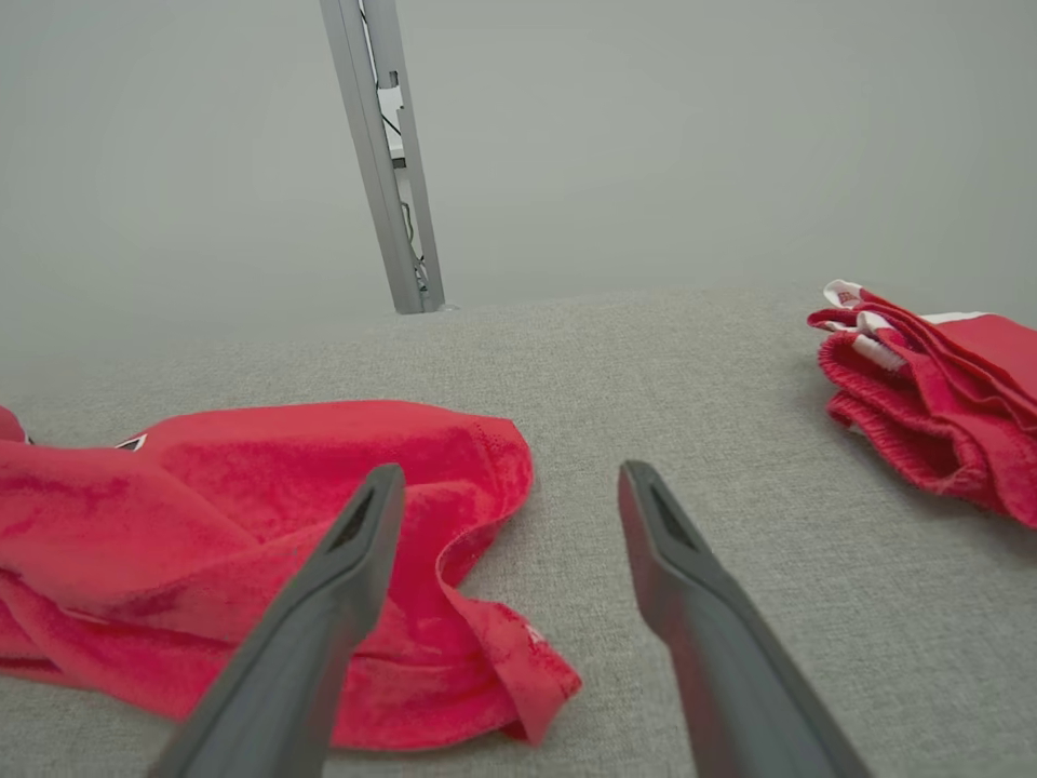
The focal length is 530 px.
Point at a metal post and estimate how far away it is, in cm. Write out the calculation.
Position in the image: (386, 161)
Opposite edges: (358, 160), (418, 147)
Size in the image = sqrt((418 - 358)**2 + (160 - 147)**2) = 61 px
True size ~ 6.9 cm
Depth = focal length * true size / size in the image = 530 * 6.9 / 61 = 60.0 cm
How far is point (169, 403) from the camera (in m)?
0.309
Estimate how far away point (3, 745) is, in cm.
15.5
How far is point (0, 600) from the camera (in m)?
0.174
